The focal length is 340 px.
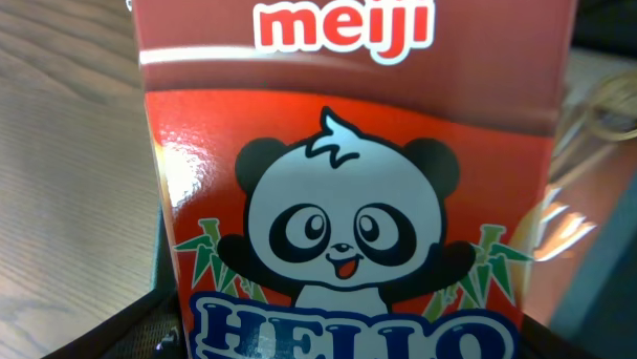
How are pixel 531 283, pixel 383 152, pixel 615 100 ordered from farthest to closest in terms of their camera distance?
1. pixel 531 283
2. pixel 615 100
3. pixel 383 152

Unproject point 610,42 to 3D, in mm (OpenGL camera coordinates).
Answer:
(105, 49, -122)

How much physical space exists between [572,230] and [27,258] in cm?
37.9

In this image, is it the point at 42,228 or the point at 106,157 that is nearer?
the point at 106,157

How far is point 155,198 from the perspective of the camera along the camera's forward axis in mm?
228

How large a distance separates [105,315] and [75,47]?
20.5cm

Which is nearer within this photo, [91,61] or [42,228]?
[91,61]

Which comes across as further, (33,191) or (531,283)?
(33,191)

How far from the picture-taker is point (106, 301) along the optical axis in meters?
0.268

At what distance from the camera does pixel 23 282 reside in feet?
0.951

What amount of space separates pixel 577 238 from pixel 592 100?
0.183ft

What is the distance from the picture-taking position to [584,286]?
0.554ft

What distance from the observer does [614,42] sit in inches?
4.80

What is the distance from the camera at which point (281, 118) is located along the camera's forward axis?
0.172ft

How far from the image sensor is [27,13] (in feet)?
0.712

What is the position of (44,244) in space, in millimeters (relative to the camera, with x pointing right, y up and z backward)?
(-222, -52, -270)

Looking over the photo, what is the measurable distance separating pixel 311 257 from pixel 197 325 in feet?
0.087

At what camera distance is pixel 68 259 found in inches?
10.53

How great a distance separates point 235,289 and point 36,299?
0.340 metres

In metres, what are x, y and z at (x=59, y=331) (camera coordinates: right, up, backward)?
(-0.228, -0.133, -0.294)

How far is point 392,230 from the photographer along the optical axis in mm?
53

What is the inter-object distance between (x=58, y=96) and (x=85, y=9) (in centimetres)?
6.3

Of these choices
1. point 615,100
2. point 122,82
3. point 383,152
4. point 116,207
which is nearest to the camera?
point 383,152
